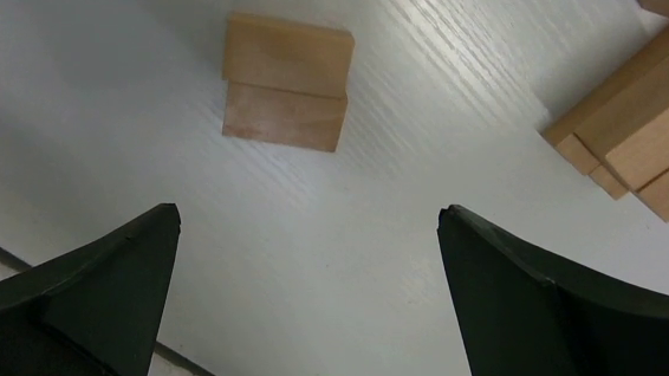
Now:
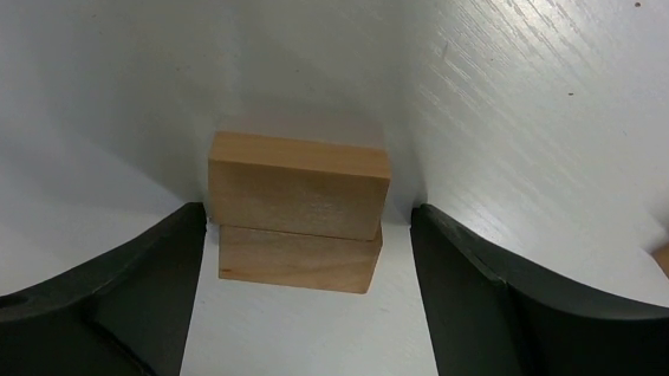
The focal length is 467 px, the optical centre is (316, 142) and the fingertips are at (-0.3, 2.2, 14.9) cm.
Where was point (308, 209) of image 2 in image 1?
[296, 71]
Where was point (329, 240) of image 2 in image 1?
[309, 99]
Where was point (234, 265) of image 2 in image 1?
[236, 122]
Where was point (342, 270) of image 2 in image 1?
[318, 127]
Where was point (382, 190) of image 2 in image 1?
[348, 54]
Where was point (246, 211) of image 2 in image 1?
[250, 70]
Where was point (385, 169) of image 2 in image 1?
[350, 39]
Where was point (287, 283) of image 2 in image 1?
[276, 139]
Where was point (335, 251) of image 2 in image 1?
[313, 109]
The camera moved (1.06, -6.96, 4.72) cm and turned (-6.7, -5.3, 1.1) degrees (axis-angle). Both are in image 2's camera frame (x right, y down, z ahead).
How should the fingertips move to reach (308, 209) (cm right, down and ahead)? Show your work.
In image 1: (296, 71)
Lens distortion: small
With the camera's turn undone = (296, 71) rotated by (6.7, 5.3, -1.1) degrees = (337, 14)
Disparity in y = 14 - 209 = -195 px
Pixels from centre = 14 - 142 = -128 px
Depth = (focal length · move down - pixels from centre · move ahead) / disparity = (467 · (-6.96) - (-128) · 4.72) / (-195) = (-3250.32 - (-604.16)) / (-195) = -2646.16 / (-195) = 13.6 cm
Right of the camera = (x - centre x) · depth / focal length = (308 - 316) · 13.6 / 467 = -0.2 cm
Down from the camera = (y - centre y) · depth / focal length = (209 - 142) · 13.6 / 467 = 2.0 cm
Offset = (right, down, depth) - fingertips = (-0.2, 2.0, 13.6) - (-0.3, 2.2, 14.9) = (0.1, -0.2, -1.3) cm
Between the fingers? maybe
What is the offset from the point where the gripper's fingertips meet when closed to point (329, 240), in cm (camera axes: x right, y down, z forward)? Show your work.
In image 1: (309, 99)
Lens distortion: small
With the camera's turn undone = (309, 99) rotated by (6.7, 5.3, -1.1) degrees = (351, 43)
Disparity in y = 43 - 240 = -197 px
Pixels from centre = 43 - 142 = -99 px
Depth = (focal length · move down - pixels from centre · move ahead) / disparity = (467 · (-6.96) - (-99) · 4.72) / (-197) = (-3250.32 - (-467.28)) / (-197) = -2783.04 / (-197) = 14.1 cm
Right of the camera = (x - centre x) · depth / focal length = (329 - 316) · 14.1 / 467 = 0.4 cm
Down from the camera = (y - centre y) · depth / focal length = (240 - 142) · 14.1 / 467 = 3.0 cm
Offset = (right, down, depth) - fingertips = (0.4, 3.0, 14.1) - (-0.3, 2.2, 14.9) = (0.7, 0.8, -0.8) cm
Between the fingers? yes
